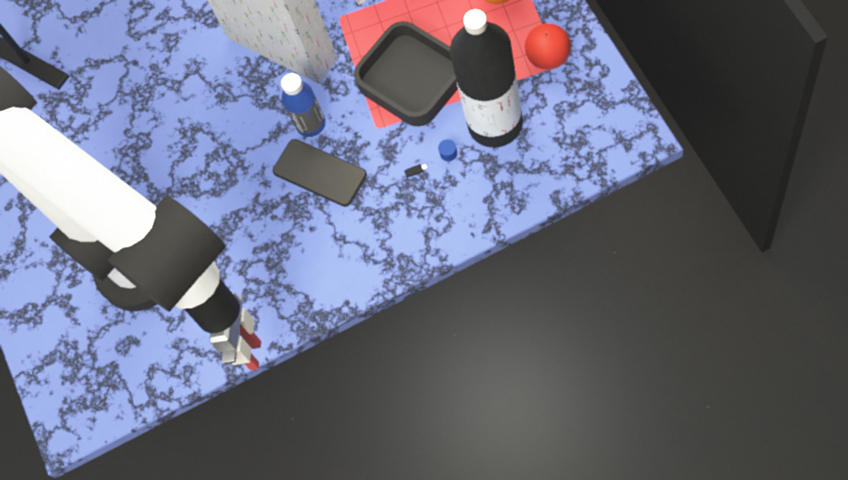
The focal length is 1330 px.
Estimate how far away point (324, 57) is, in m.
2.14
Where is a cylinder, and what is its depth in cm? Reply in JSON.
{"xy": [447, 150], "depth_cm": 207.3}
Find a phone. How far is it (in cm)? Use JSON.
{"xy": [319, 172], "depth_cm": 210.6}
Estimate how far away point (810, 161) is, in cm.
271.9
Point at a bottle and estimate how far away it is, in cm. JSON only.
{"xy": [302, 106], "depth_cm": 205.1}
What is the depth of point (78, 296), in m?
2.09
